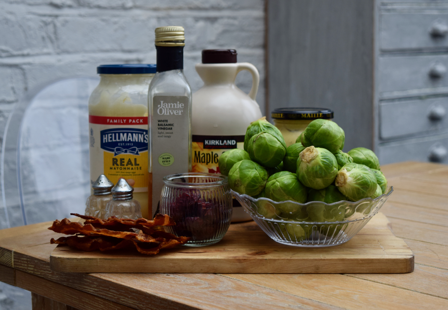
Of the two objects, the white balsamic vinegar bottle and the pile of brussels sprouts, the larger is the white balsamic vinegar bottle.
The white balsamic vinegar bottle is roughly 5.4 centimeters across.
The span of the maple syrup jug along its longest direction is 23.7 centimeters.
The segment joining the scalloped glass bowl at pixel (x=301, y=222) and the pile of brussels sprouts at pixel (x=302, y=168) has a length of 6.6 centimeters.
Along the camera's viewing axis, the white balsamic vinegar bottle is 93.2 centimeters out.
